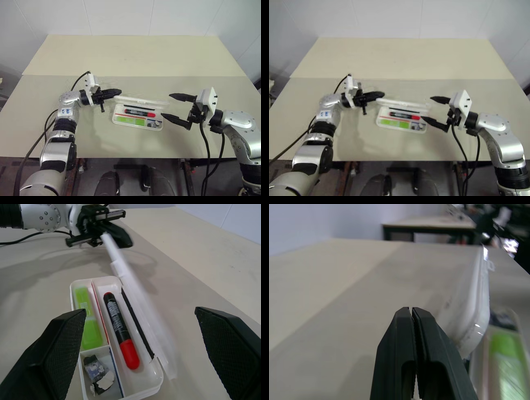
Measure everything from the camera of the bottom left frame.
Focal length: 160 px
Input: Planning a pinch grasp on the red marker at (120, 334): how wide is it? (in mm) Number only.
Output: 18
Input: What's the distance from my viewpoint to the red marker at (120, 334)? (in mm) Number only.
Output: 222
